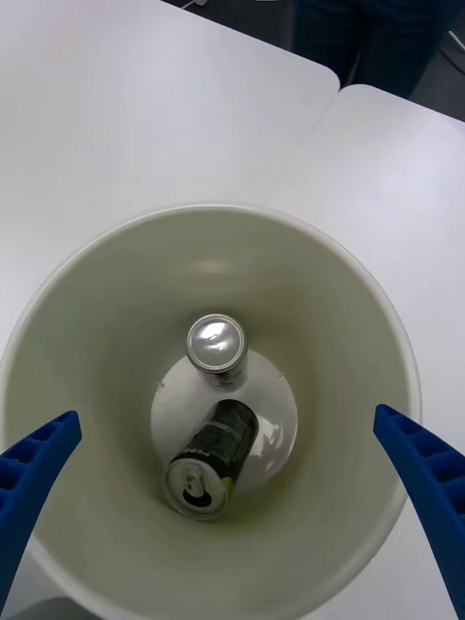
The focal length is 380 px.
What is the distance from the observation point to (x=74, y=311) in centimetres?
22.8

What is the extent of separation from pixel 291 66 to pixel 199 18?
0.18 m

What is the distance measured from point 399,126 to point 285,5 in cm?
172.4

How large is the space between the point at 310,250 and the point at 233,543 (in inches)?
7.76

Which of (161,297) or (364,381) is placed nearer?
(364,381)

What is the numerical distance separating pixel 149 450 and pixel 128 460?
0.06 metres

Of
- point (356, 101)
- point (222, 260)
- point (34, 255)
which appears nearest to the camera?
point (222, 260)

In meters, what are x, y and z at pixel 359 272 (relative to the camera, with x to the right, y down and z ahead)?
(0.070, -0.021, 0.206)

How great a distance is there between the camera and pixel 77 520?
19.7cm

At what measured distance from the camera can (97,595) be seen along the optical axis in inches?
6.23

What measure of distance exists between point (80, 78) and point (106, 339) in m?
0.49

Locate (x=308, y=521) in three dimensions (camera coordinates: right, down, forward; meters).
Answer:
(0.047, 0.127, 0.230)

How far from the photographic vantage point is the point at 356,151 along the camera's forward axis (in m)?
0.51

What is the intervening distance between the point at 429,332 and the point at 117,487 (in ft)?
1.16

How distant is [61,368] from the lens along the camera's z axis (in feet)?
0.76

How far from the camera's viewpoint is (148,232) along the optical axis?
22.7 cm

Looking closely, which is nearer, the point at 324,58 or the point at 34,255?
the point at 34,255

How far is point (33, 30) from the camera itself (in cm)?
59.7

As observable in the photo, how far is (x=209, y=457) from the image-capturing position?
0.931 ft

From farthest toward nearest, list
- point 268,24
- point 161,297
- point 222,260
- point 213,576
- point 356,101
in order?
1. point 268,24
2. point 356,101
3. point 161,297
4. point 222,260
5. point 213,576

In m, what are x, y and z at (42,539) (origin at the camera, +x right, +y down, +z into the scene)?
(-0.084, 0.100, 0.167)

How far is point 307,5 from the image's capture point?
0.80 metres

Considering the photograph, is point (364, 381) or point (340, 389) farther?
point (340, 389)
